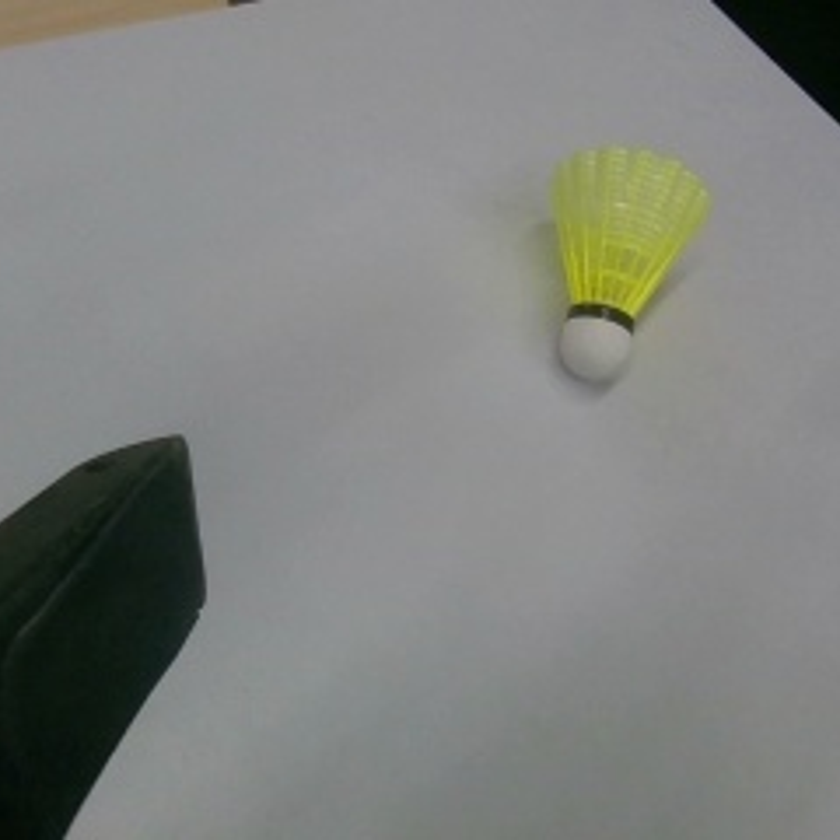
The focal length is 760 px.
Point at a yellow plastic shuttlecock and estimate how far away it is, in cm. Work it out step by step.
Position in the image: (631, 201)
Edges: (631, 148), (631, 330)
Size in the image = 330 - 148 = 182 px
True size ≈ 6.7 cm
Distance from the camera = focal length · true size / size in the image = 760 · 6.7 / 182 = 28.0 cm
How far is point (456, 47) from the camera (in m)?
0.36
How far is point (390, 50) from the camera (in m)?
0.35
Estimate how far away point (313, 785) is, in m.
0.20
